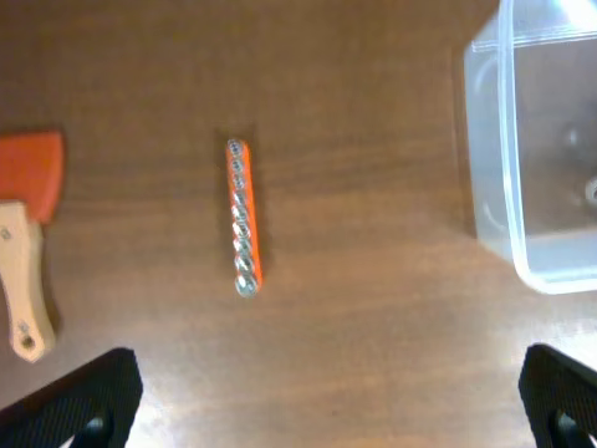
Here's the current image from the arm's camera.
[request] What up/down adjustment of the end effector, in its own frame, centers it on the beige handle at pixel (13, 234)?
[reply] down: 0.071 meters
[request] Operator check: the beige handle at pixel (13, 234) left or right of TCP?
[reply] left
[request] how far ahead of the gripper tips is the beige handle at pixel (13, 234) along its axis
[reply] 0.204 meters
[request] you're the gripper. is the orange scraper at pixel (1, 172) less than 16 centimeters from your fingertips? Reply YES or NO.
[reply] NO
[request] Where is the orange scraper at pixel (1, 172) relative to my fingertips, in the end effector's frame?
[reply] left: 0.259 meters, down: 0.029 meters, forward: 0.228 meters
